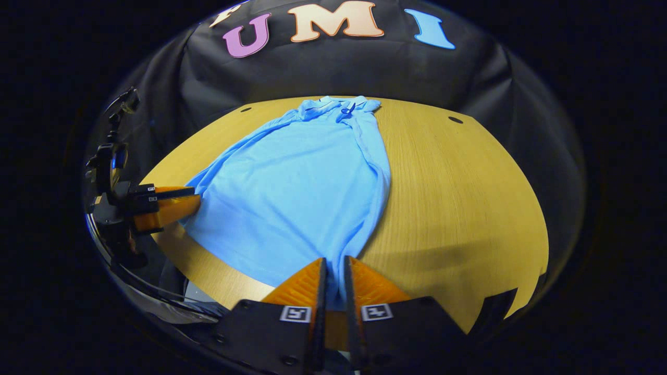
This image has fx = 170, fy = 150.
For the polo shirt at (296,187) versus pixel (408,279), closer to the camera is pixel (408,279).
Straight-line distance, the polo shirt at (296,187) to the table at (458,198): 23 centimeters.
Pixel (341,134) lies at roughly 32 centimeters from the camera.
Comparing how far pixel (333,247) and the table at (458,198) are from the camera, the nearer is pixel (333,247).
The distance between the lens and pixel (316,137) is 32 centimeters.
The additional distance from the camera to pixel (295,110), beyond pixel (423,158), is 16 centimeters.
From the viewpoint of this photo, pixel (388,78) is 47 centimeters away.
